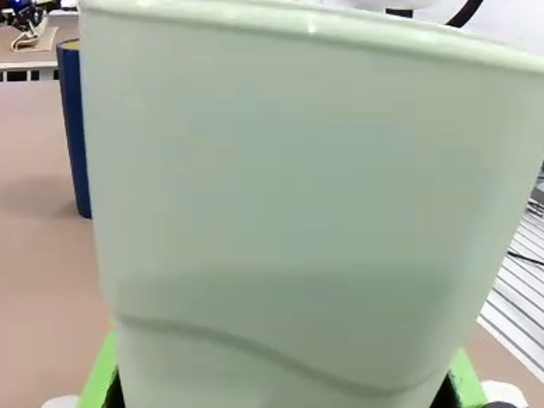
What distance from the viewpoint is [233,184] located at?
0.197 ft

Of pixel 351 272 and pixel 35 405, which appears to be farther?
pixel 35 405

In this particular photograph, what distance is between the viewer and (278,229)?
0.204ft

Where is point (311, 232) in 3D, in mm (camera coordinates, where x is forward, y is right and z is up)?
(62, 5, -3)

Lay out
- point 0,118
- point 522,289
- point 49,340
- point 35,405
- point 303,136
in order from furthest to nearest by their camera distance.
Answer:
point 522,289 → point 0,118 → point 49,340 → point 35,405 → point 303,136

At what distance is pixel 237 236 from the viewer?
0.208 ft

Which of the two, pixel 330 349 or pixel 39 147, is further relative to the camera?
pixel 39 147

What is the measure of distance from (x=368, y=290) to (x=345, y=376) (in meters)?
0.017

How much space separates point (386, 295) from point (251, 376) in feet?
0.080

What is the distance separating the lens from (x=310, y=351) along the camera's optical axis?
0.072m

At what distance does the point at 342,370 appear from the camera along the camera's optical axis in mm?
74

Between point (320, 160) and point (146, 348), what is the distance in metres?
0.044

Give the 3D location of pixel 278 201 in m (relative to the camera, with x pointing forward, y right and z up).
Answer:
(0.060, 0.001, 0.000)

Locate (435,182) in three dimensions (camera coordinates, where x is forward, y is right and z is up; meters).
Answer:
(0.061, 0.020, 0.003)

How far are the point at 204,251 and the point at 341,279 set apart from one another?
18 millimetres

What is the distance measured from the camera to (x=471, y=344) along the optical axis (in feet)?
0.831

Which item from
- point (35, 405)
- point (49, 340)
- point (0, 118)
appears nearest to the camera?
point (35, 405)

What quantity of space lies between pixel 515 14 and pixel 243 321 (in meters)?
3.178

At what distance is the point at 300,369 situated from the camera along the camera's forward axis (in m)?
0.073

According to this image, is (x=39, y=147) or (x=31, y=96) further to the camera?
(x=31, y=96)

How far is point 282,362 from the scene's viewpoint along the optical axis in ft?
0.239

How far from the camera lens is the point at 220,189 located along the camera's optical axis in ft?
0.199
